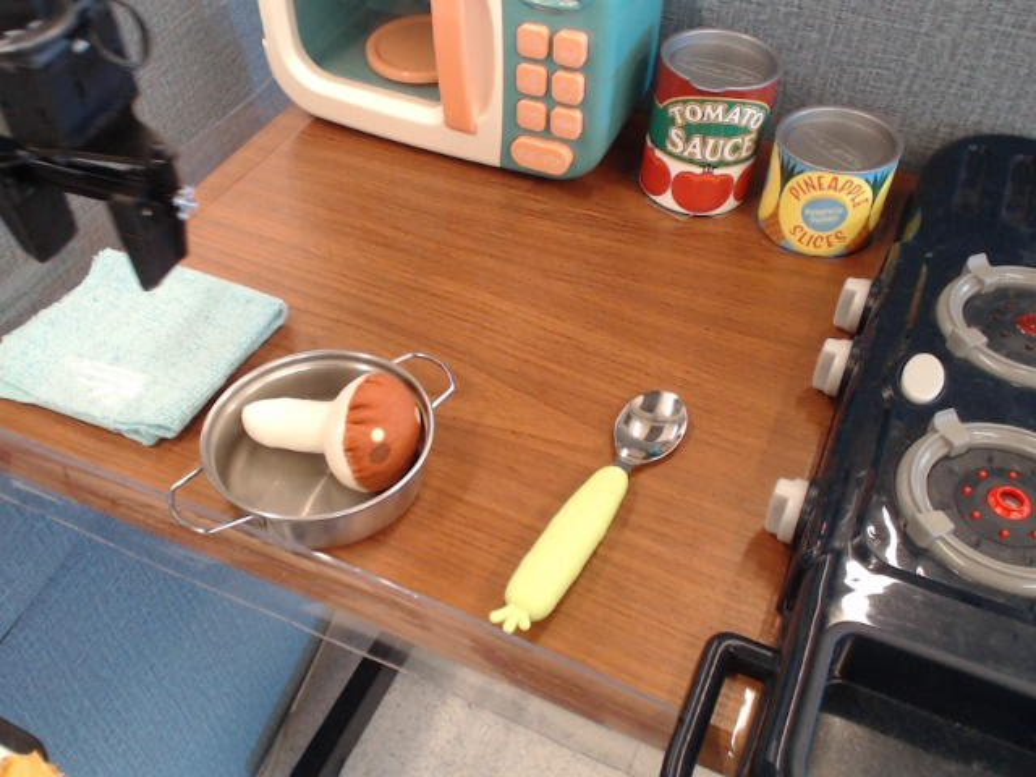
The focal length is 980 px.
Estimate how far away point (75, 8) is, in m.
0.36
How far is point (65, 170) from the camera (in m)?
0.40
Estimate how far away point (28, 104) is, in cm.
36.1
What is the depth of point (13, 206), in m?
0.41
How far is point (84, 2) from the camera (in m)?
0.36
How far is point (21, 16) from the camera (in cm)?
33.7
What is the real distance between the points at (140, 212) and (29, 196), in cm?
7.3
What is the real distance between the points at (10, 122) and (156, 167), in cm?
5.8
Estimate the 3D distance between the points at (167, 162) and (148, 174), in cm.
1.6
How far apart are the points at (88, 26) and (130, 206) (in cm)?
6.6
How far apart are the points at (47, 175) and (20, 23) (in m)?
0.07
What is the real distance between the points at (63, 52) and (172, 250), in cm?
9.1
